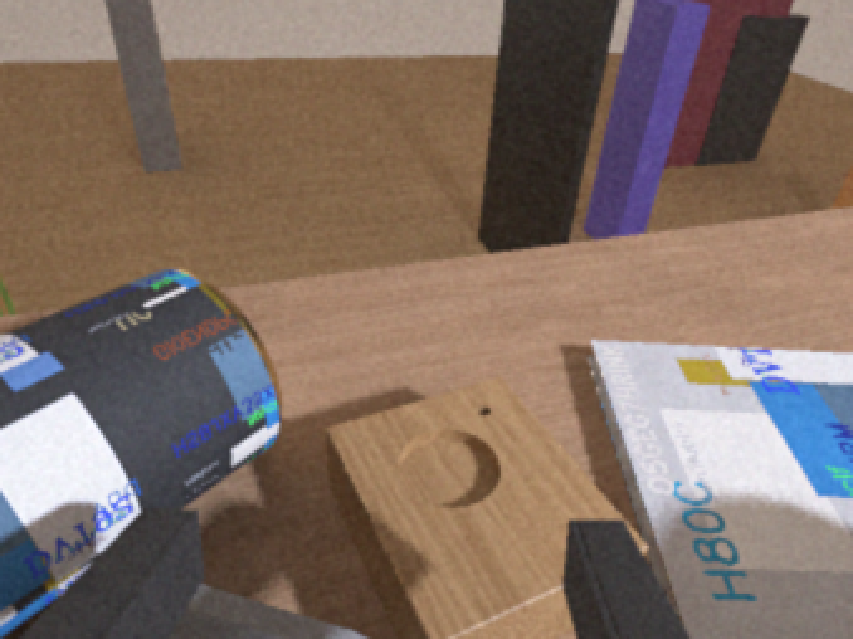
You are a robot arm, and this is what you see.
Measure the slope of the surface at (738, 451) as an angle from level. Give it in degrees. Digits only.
0
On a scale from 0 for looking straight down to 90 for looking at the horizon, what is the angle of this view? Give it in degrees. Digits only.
55
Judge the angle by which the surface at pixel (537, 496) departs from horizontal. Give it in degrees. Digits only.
0
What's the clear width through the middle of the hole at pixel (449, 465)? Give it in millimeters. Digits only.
30
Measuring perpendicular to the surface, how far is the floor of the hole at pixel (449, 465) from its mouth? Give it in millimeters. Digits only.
5
